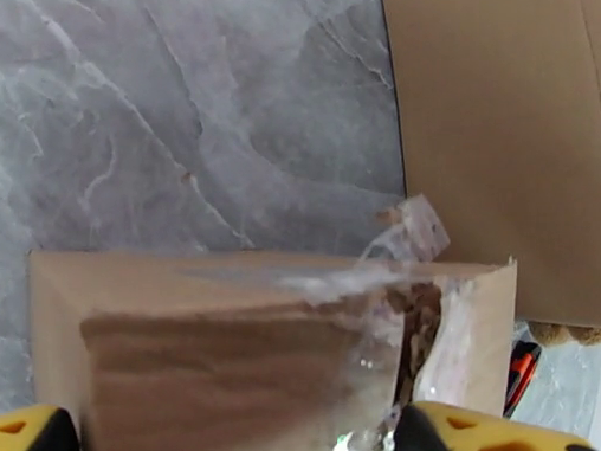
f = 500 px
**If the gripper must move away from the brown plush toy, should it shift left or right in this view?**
left

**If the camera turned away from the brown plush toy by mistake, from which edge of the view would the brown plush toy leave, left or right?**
right

